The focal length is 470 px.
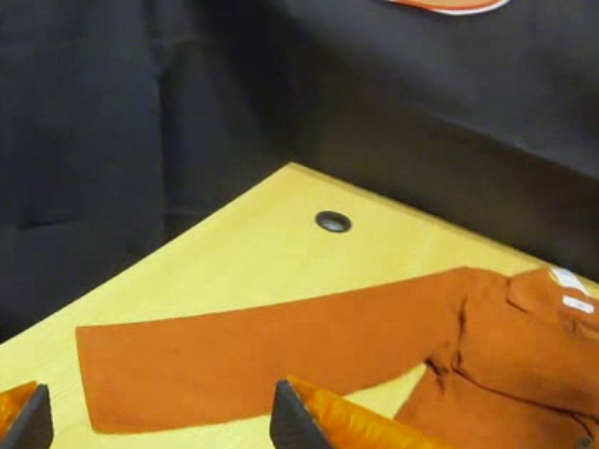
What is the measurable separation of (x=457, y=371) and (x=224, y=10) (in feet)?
2.128

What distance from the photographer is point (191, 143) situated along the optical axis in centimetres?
79.0

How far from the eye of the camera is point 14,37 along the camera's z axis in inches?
19.97

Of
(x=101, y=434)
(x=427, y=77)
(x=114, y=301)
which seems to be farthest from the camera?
(x=427, y=77)

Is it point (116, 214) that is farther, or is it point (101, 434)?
point (116, 214)

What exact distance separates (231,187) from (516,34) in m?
0.587

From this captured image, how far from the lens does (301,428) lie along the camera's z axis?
0.404 ft

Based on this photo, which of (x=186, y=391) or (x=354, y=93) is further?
(x=354, y=93)

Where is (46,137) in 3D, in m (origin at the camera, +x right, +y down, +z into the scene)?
(-0.392, -0.158, 0.624)

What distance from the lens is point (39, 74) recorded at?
0.564 meters

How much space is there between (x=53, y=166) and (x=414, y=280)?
0.583 m

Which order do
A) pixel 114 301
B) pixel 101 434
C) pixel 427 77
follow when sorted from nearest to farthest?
1. pixel 101 434
2. pixel 114 301
3. pixel 427 77

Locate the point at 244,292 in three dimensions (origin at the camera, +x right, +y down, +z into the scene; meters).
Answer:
(-0.057, 0.084, 0.486)

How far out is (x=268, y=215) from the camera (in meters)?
0.649

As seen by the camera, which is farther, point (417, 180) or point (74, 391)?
point (417, 180)

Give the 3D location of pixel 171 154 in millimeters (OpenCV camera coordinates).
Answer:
(-225, -143, 783)

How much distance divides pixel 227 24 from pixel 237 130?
216 mm

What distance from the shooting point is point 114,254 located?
0.812 meters

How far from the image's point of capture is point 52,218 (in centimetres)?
69.9

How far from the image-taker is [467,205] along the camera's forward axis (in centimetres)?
69.5

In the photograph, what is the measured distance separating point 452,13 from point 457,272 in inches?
15.14

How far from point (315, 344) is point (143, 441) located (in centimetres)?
19.7

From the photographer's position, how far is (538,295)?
57.9 centimetres
